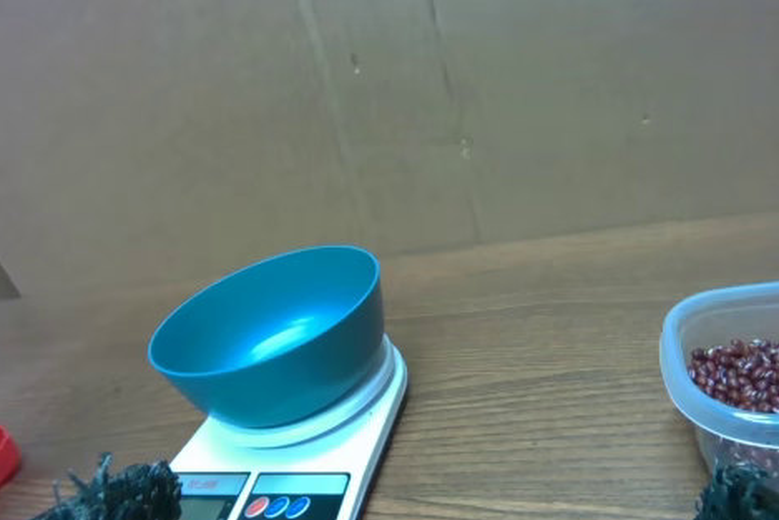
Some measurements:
The distance separating the scale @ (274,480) from the fingertips is 28 centimetres.
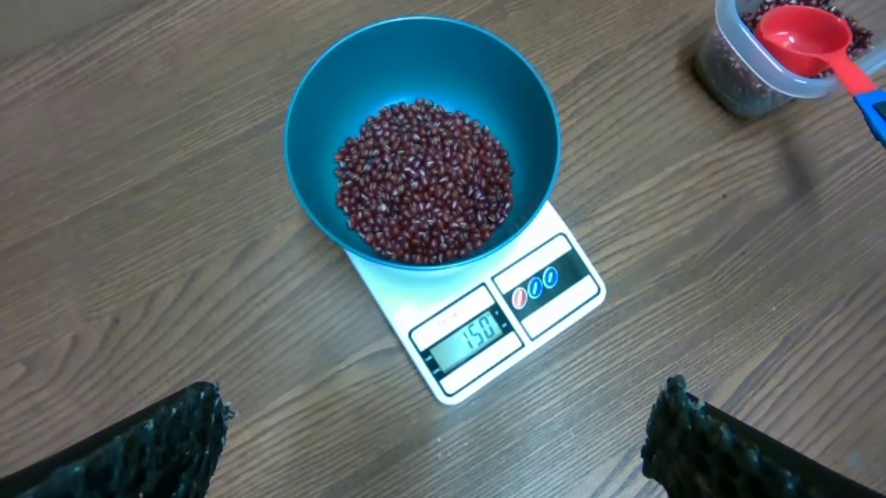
The distance separating the bright blue bowl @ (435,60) from the fingertips is 28 centimetres.
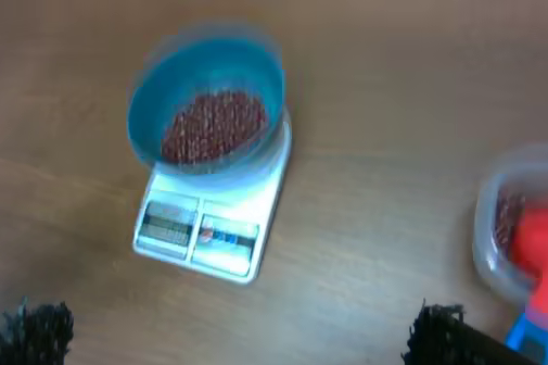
The distance separating the white scale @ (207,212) from the fingertips is 30 centimetres.
